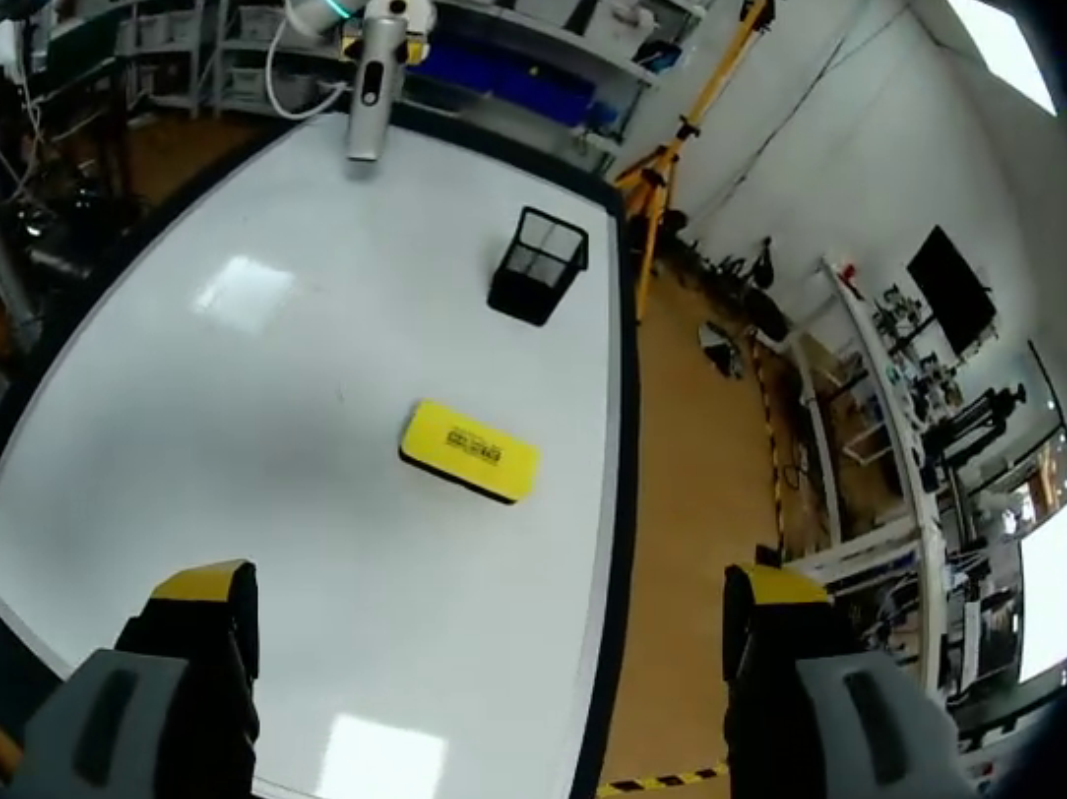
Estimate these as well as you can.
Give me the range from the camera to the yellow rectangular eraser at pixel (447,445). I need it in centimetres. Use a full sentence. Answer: The distance from the camera to the yellow rectangular eraser at pixel (447,445) is 32.8 centimetres.
